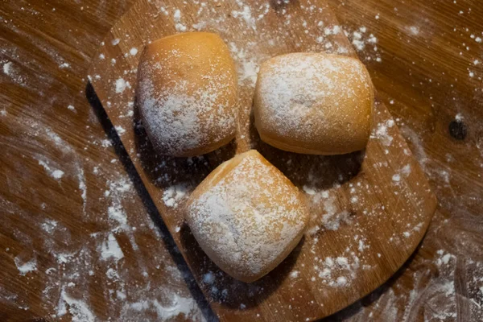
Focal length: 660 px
1. Measure the width of the golden brown bun at (247, 216) from the image. Use centimetres. Number only.
7.7
2. If I'm looking through this camera, how far away is the golden brown bun at (247, 216)? Use centimetres. Number only.
42.6
